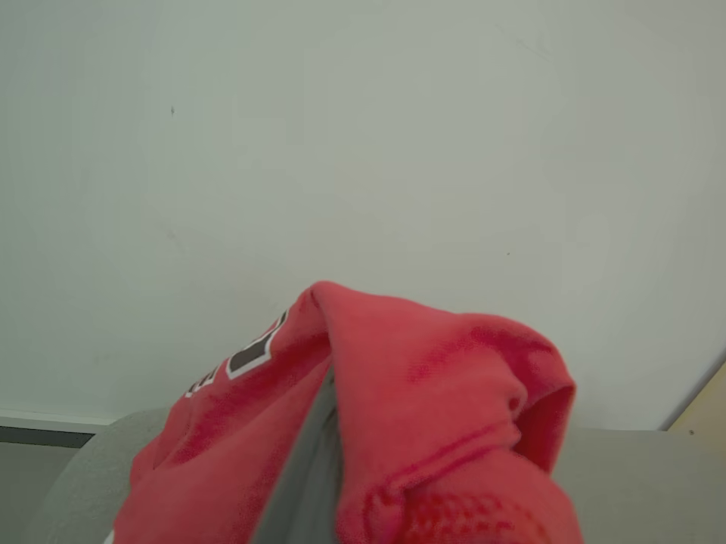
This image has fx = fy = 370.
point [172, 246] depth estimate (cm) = 51
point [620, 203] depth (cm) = 53
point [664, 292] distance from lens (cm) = 62
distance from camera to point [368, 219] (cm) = 51
